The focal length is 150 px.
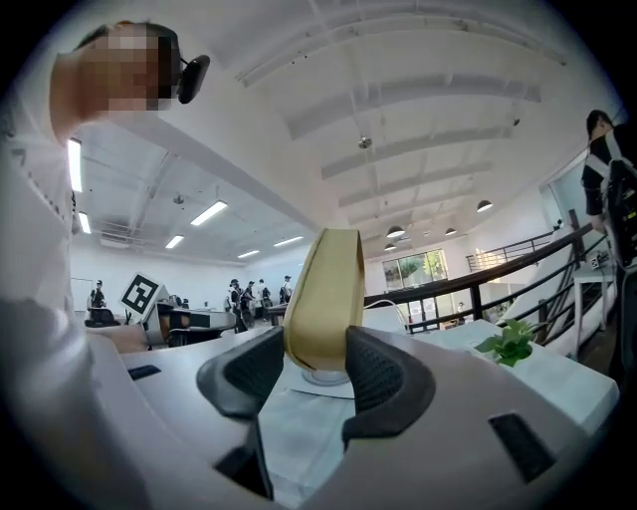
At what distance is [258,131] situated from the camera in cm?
139.8

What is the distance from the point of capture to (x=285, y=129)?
6.751 feet

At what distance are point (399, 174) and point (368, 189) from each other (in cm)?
101.1

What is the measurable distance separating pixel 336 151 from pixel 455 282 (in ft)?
10.34

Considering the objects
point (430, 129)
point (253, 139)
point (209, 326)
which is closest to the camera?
point (209, 326)

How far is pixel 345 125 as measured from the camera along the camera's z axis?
222.1cm

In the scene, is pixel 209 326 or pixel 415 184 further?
pixel 415 184

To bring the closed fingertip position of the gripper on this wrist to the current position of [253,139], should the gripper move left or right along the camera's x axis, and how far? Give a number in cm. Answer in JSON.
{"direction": "left", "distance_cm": 67.6}

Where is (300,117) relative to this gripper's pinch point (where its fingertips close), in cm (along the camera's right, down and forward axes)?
(-28.0, -217.4, 182.7)

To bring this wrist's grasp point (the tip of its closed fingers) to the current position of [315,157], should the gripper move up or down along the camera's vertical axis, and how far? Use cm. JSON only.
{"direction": "up", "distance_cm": 204.7}

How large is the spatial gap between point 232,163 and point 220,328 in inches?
50.78

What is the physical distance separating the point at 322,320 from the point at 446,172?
560.5 cm

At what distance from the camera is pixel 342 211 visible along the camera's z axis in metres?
5.13

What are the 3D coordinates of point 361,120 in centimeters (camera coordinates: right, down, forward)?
(76.4, -227.0, 209.2)

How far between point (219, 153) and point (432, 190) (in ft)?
19.14

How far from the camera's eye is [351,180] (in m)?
3.83

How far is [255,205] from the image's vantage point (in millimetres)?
3991

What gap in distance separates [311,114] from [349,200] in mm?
2962

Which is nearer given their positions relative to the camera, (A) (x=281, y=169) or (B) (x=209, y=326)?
(B) (x=209, y=326)

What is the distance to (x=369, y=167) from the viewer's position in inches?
132.45

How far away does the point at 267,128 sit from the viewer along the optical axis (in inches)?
62.41

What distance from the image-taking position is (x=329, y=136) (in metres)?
2.47

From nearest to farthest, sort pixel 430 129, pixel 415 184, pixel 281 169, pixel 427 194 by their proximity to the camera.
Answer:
pixel 281 169
pixel 430 129
pixel 415 184
pixel 427 194

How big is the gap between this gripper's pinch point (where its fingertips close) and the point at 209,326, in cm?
18.1

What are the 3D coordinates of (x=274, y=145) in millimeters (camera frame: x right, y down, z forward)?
(-568, -1346, 1683)

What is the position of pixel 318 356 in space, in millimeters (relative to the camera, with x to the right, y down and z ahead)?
(0, 73, 91)
